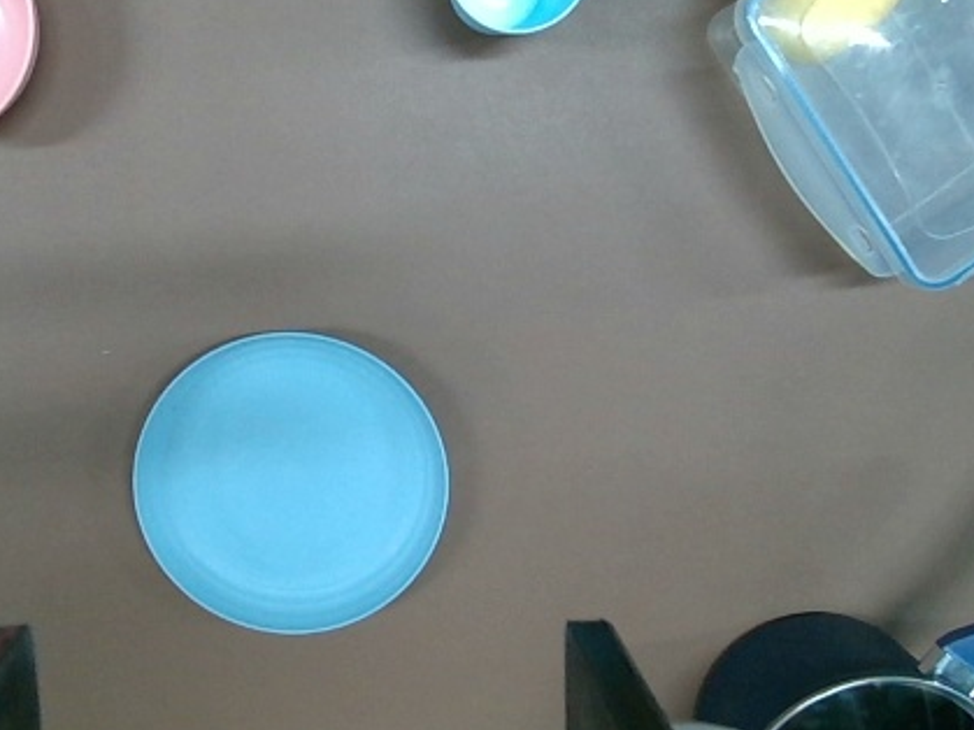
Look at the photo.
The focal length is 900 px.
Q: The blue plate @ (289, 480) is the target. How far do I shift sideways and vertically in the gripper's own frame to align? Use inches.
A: Move the gripper 1.3 inches left and 4.0 inches down.
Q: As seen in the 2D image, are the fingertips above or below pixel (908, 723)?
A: In the 2D image, the fingertips are above pixel (908, 723).
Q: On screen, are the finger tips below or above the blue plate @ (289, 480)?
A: The finger tips appear below the blue plate @ (289, 480) in the 2D image.
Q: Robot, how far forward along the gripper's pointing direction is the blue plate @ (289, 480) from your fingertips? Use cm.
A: The blue plate @ (289, 480) is 41.7 centimeters ahead.
